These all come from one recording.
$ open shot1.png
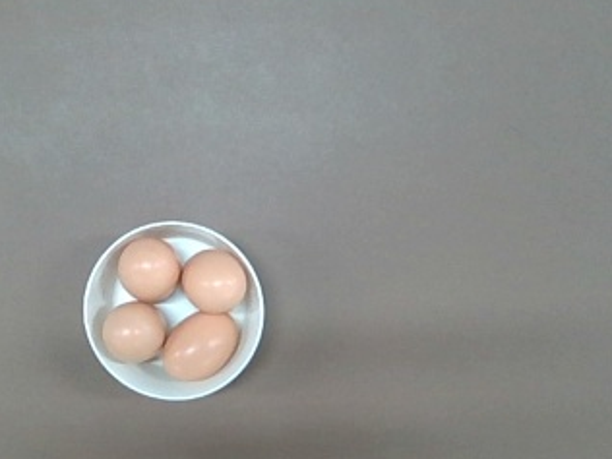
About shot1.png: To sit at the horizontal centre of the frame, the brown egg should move right.
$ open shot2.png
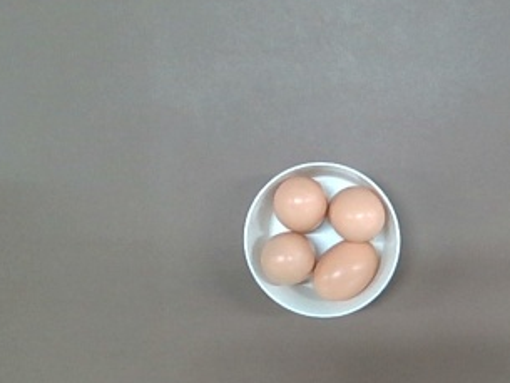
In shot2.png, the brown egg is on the right.
